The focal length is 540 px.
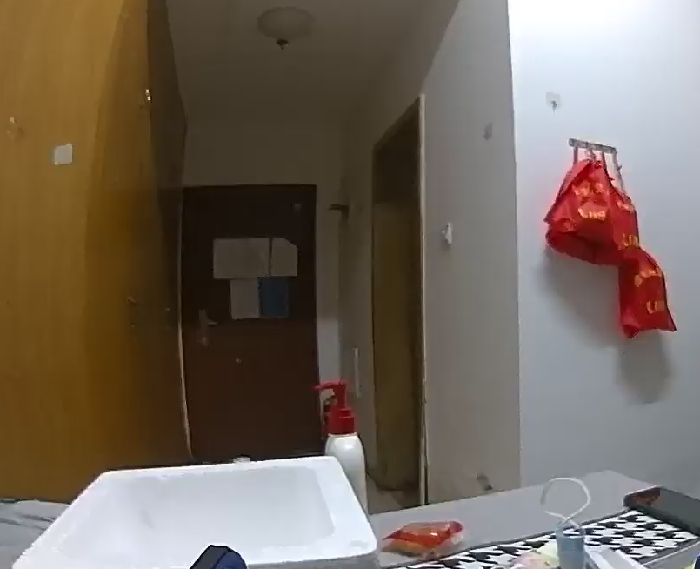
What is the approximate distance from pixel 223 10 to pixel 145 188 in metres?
0.977

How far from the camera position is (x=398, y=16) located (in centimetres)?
258.2

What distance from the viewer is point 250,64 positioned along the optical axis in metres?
3.126

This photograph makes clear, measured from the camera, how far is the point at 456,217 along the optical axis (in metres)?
2.010

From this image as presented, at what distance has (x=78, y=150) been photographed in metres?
1.413

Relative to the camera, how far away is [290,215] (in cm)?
410.2

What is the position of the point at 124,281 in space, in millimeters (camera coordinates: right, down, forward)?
(-892, -47, 1990)

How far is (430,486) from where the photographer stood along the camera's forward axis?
7.433 ft

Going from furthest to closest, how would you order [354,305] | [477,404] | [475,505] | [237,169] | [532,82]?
[237,169], [354,305], [477,404], [532,82], [475,505]

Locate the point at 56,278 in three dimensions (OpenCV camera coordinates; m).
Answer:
(-0.849, -0.057, 1.377)

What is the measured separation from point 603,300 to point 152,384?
6.860ft

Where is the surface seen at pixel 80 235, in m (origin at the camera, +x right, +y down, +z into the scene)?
(-0.778, -0.172, 1.401)

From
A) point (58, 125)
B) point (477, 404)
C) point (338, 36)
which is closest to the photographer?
point (58, 125)

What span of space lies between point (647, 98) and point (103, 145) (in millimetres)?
1895

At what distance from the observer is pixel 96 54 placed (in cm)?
143.8

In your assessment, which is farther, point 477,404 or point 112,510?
point 477,404

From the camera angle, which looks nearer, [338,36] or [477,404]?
[477,404]

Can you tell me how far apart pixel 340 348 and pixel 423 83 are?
2.179 metres

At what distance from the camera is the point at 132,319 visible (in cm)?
211.7

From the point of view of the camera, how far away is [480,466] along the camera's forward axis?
5.861ft

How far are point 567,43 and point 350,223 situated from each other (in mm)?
2265

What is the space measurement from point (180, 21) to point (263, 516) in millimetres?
2815

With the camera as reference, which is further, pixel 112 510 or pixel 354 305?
pixel 354 305
